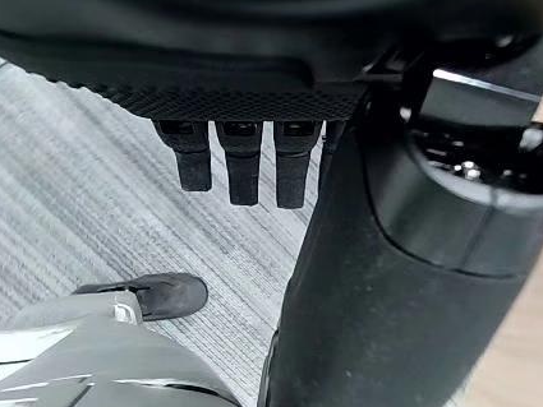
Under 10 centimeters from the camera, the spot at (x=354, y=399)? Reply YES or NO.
YES
